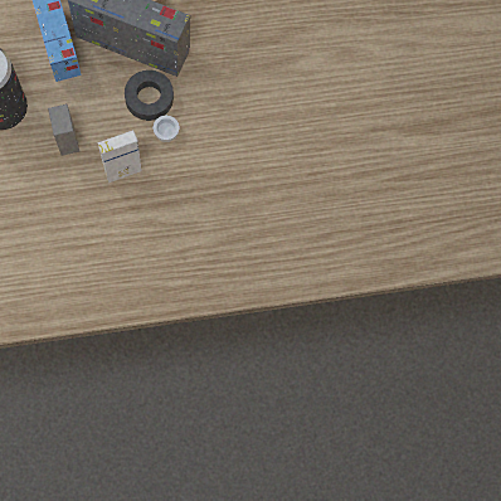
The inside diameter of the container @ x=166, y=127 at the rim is 2.5cm.
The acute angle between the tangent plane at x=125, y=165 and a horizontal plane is 90 deg.
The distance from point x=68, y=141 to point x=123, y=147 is 9.9cm.
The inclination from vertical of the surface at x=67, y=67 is 0 deg.
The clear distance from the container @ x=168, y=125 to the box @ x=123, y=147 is 3.8cm.
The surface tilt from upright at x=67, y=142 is 0 deg.
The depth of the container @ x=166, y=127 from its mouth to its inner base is 1.1cm.
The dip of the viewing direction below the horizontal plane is 75 deg.
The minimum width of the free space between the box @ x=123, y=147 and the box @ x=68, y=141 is 4.4cm.
